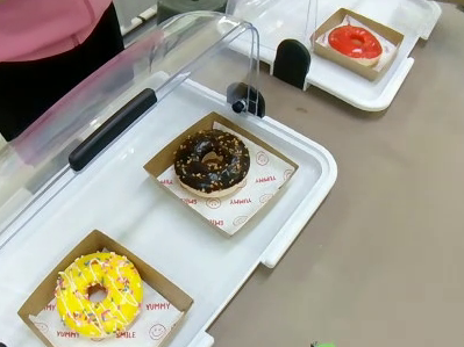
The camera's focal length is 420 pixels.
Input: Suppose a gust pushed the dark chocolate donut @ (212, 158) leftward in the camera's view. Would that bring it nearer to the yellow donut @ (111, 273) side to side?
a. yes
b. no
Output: a.
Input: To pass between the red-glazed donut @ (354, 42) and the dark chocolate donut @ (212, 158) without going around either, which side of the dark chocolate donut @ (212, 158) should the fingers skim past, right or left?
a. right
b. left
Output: a.
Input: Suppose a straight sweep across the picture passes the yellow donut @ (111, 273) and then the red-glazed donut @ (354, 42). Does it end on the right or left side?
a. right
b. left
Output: a.
